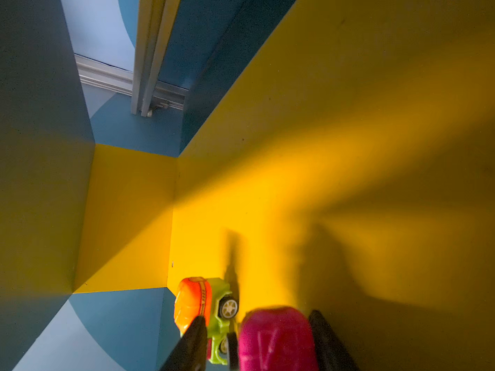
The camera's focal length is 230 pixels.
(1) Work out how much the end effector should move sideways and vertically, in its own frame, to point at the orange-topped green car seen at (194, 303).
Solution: 36 millimeters left, 32 millimeters down.
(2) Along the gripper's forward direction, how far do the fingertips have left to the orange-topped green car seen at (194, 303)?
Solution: Approx. 39 millimeters.
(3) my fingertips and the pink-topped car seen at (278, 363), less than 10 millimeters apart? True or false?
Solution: False.
